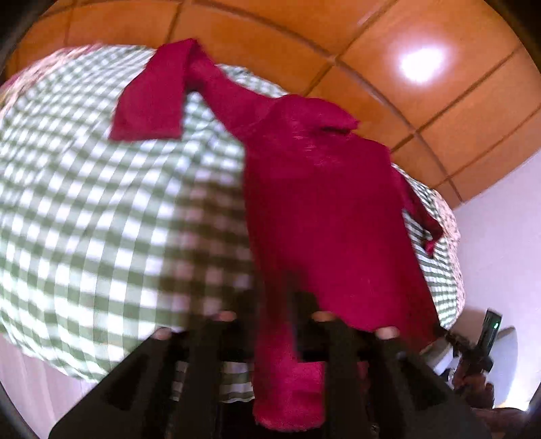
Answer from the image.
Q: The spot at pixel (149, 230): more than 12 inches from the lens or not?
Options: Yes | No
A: No
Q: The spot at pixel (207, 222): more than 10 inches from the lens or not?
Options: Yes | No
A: No
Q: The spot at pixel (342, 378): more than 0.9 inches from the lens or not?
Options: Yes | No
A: Yes
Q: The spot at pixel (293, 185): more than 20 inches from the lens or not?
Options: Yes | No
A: No
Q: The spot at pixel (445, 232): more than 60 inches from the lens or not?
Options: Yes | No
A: No
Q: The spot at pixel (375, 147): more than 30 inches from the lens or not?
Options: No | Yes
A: No
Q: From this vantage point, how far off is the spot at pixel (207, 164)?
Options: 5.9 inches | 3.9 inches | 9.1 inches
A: 9.1 inches
